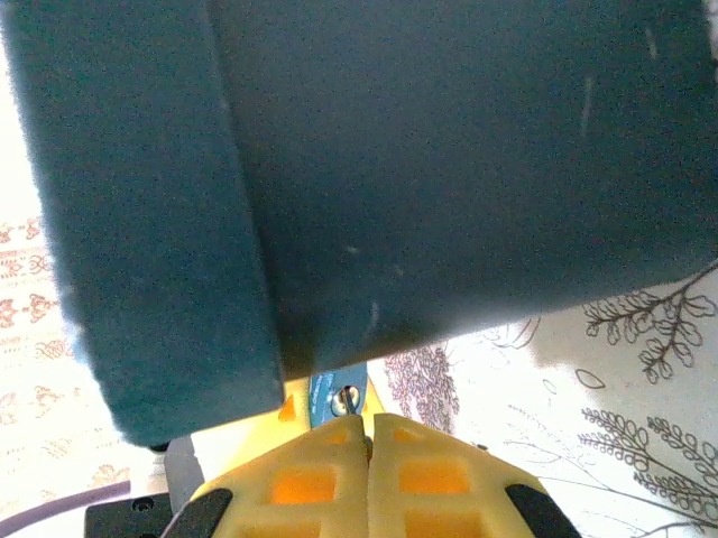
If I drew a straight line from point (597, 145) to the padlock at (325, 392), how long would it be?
Around 8.1 cm, point to point.

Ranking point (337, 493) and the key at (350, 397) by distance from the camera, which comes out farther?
The key at (350, 397).

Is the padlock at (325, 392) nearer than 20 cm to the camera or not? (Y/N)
Y

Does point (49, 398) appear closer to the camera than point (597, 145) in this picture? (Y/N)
N

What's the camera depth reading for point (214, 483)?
The camera is 6.5 cm from point (214, 483).

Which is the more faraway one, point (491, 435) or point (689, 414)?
Point (491, 435) is deeper.

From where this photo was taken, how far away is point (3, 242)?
Somewhere near 68.8 cm.

